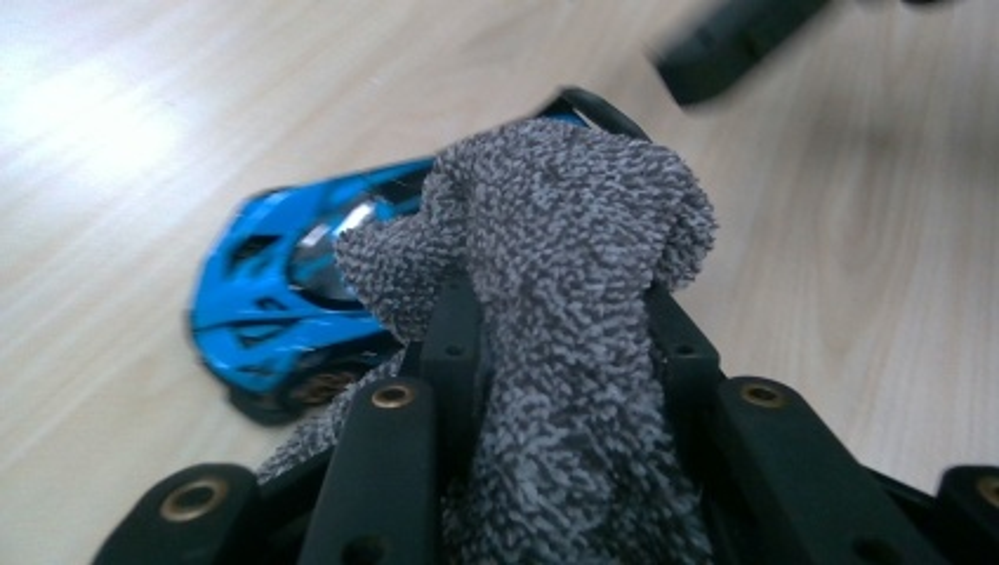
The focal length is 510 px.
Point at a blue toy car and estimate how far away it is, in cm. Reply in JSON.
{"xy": [288, 337], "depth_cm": 14.0}
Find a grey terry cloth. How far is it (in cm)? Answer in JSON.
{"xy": [566, 208], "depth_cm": 8.0}
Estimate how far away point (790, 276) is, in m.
0.187
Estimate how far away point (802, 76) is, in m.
0.254
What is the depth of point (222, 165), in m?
0.202
